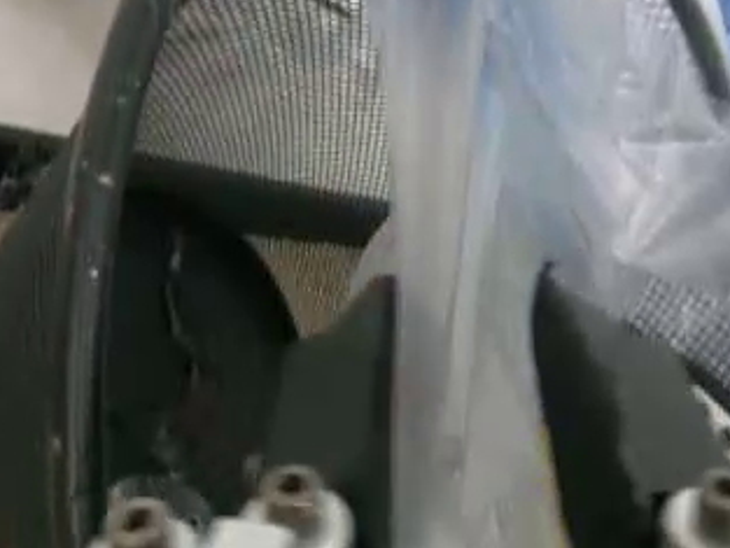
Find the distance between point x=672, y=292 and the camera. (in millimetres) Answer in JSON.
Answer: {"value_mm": 241}
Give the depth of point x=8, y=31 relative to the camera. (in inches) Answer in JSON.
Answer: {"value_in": 19}
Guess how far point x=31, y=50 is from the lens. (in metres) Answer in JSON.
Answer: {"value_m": 0.49}
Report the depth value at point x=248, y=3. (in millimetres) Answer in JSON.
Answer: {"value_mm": 433}
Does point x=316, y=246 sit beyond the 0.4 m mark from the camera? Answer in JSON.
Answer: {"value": true}
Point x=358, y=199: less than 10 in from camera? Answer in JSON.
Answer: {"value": false}
